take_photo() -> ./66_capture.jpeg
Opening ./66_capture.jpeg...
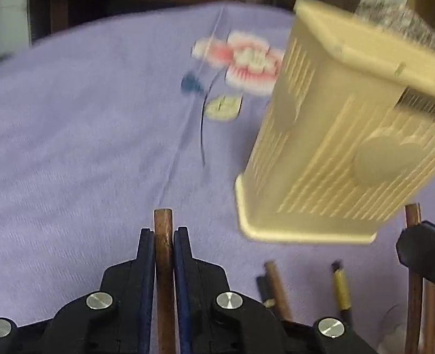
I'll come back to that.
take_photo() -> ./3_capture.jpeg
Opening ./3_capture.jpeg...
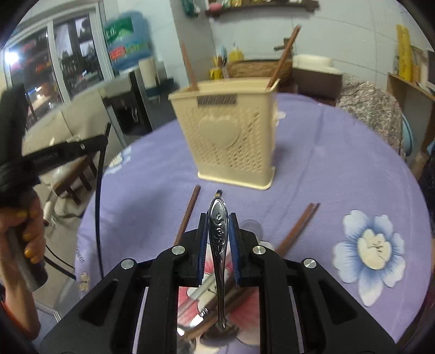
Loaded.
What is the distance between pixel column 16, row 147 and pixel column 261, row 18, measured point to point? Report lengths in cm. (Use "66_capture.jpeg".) about 44.6 cm
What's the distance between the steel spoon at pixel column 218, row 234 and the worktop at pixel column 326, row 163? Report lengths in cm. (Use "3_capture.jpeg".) about 26.2 cm
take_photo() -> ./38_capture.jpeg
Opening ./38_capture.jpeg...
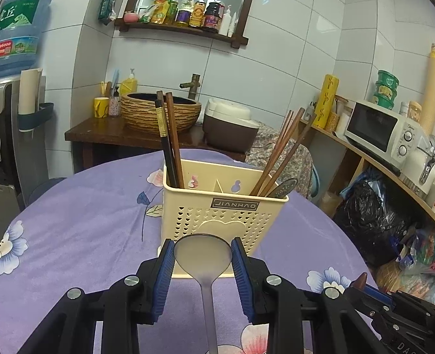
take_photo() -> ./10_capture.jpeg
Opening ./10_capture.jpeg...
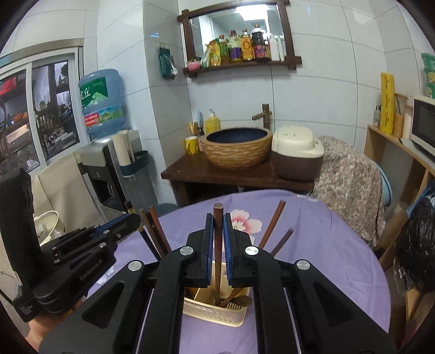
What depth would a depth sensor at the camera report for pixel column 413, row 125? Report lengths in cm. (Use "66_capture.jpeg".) about 16.5 cm
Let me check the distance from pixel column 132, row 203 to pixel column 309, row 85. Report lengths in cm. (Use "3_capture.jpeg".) about 73.4 cm
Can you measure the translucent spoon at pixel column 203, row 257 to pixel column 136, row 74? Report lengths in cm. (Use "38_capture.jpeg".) about 118.0 cm
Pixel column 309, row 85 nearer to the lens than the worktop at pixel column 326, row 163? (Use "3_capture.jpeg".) no
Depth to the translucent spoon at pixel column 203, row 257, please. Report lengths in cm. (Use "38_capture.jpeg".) about 11.0 cm
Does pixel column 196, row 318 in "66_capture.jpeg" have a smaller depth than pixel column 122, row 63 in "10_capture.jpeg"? yes
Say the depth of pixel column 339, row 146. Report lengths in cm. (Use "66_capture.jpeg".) about 17.6 cm
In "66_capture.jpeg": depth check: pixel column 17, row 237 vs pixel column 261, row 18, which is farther pixel column 261, row 18
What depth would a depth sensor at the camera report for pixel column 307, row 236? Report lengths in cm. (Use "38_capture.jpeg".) about 42.0 cm
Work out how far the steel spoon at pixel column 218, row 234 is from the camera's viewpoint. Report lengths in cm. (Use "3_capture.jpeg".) about 11.7 cm
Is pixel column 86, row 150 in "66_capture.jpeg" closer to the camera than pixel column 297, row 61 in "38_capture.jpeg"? yes
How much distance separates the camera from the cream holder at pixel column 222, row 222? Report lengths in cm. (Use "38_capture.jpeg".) about 21.2 cm
